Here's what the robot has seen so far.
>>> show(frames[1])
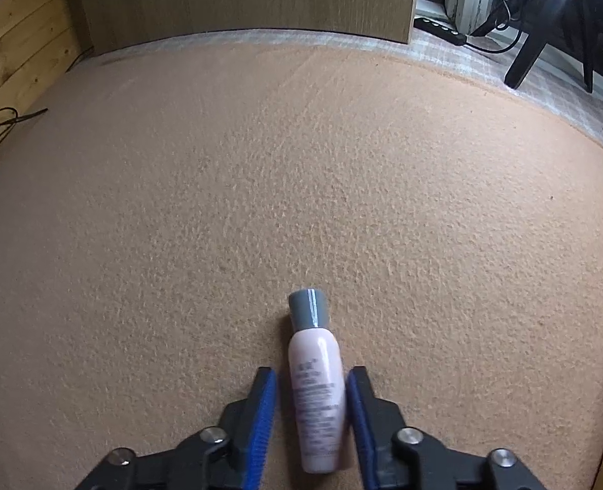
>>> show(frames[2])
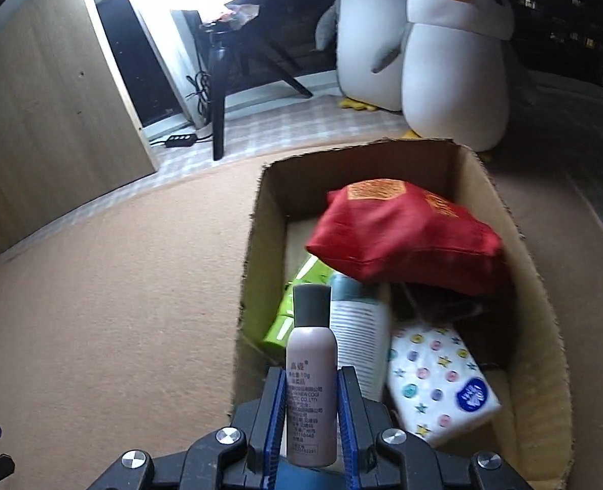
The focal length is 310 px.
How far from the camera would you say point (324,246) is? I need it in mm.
173

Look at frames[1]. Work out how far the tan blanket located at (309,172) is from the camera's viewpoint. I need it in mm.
180

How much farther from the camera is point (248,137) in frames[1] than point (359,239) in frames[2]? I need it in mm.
28

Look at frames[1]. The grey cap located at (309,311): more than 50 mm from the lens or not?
yes

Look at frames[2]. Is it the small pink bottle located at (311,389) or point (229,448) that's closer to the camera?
point (229,448)

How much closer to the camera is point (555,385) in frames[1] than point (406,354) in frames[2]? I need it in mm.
59

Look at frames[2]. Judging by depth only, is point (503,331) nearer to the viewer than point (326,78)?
yes

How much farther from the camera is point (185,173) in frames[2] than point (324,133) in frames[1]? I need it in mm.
220

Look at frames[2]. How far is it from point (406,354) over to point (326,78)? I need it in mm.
478

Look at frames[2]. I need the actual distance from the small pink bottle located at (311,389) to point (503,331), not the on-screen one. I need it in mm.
152

